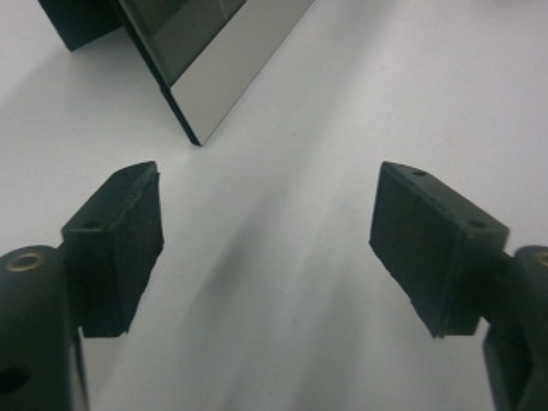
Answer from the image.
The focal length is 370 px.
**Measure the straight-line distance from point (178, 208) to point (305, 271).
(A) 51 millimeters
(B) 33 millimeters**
(A)

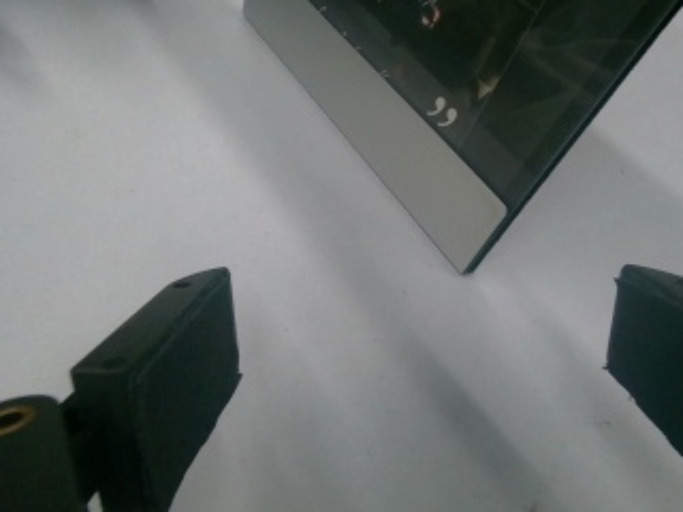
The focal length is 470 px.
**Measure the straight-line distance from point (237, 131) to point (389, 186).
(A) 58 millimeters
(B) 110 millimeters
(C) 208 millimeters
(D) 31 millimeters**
(A)

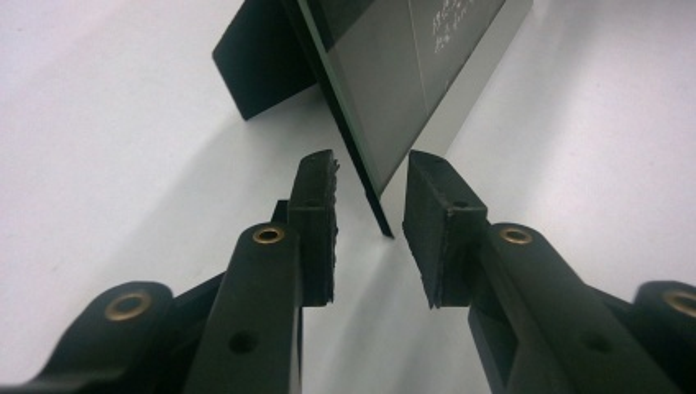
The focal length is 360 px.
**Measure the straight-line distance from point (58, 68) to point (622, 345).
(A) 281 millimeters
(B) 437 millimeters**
(A)

